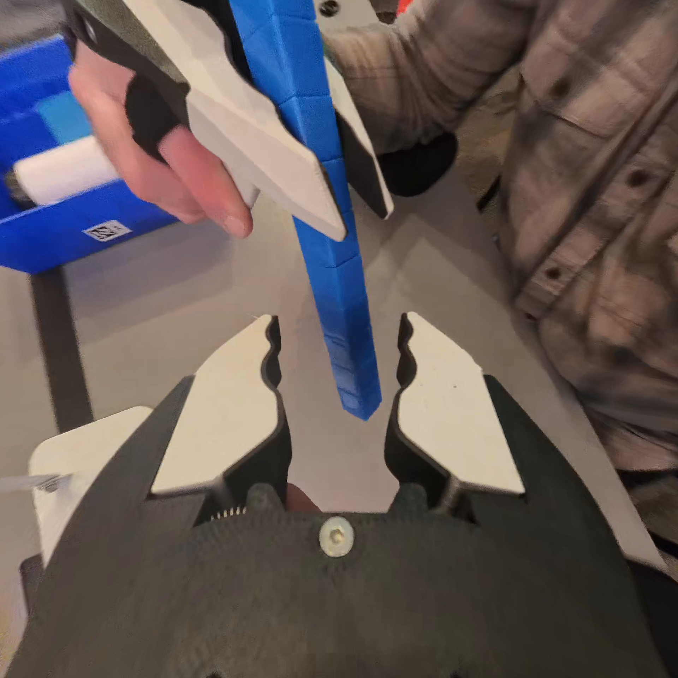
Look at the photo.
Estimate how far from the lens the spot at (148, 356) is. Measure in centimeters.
approximately 37 centimeters
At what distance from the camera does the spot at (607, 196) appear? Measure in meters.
approximately 0.25 meters
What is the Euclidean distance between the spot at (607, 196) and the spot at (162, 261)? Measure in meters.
approximately 0.50 meters
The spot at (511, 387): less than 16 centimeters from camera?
no
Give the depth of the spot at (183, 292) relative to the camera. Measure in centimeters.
approximately 39 centimeters
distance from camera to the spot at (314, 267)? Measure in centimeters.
approximately 13 centimeters
